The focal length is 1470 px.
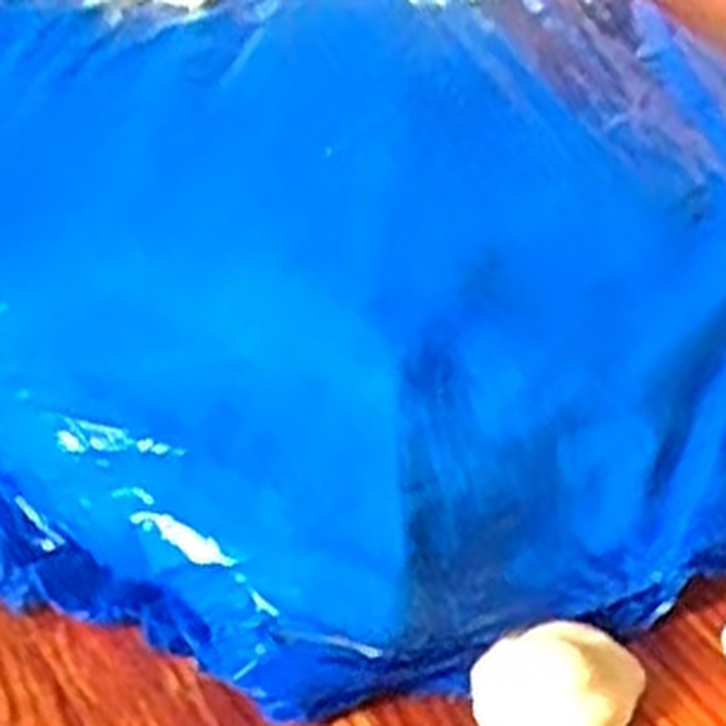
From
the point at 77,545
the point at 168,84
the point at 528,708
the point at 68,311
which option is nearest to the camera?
the point at 528,708

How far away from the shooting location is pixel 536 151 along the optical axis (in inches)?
37.29

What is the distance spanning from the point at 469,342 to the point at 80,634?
0.884ft

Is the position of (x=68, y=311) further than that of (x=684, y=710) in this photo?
Yes

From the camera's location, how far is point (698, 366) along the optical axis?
0.831 metres

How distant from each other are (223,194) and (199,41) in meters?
0.205

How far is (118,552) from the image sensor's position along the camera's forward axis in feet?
2.631

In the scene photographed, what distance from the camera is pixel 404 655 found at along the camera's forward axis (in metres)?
0.748

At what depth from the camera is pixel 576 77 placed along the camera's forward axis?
1.066m

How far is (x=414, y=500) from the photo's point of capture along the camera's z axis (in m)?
0.767

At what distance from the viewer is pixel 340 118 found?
0.968 metres

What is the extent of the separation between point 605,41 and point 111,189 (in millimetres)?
408

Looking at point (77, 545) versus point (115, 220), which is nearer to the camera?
point (77, 545)

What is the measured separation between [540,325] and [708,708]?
0.237 m

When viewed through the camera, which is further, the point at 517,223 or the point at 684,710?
the point at 517,223

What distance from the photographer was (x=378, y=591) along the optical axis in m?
0.745

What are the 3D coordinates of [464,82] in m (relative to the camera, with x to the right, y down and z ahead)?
(0.070, -0.191, 1.029)

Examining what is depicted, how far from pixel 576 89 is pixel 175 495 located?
447mm

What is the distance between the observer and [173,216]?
0.906 m

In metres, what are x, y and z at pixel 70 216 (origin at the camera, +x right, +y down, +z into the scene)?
(-0.188, -0.093, 0.975)

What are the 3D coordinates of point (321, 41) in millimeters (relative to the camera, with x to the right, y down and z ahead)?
(-29, -227, 1077)

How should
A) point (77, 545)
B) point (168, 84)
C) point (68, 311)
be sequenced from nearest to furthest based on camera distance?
1. point (77, 545)
2. point (68, 311)
3. point (168, 84)

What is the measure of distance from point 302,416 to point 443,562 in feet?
0.367
